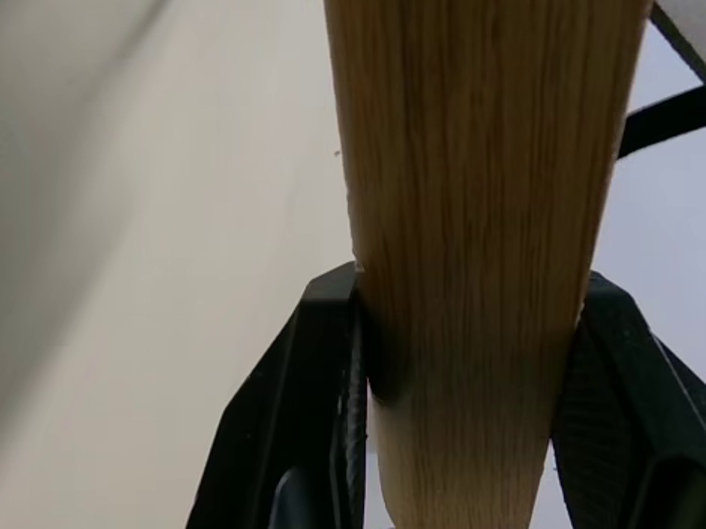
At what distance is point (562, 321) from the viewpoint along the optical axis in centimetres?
7.3

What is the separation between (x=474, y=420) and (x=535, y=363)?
0.63 inches

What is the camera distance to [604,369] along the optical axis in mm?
66

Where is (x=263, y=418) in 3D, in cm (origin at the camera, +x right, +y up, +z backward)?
(-1.0, -1.6, -6.5)

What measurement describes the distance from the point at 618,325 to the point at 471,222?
2.3cm

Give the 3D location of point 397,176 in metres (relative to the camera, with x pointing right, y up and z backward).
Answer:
(0.005, 0.010, -0.064)

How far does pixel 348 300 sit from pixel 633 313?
0.036m

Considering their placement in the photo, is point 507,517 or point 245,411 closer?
point 245,411

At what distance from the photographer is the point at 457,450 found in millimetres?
96

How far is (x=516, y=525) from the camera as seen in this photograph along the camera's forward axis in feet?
0.371

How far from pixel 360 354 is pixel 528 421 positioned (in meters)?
0.029

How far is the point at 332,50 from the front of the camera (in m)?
0.060

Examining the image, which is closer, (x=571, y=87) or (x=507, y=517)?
(x=571, y=87)

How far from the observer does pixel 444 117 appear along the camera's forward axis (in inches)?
2.35

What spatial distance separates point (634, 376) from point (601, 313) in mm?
11

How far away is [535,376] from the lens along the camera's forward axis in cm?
8.0

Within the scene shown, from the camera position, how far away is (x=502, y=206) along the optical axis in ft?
0.210

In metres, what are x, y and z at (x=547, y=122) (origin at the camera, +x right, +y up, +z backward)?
(0.020, 0.015, -0.059)

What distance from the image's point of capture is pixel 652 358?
6.6 centimetres

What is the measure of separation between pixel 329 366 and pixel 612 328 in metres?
0.035
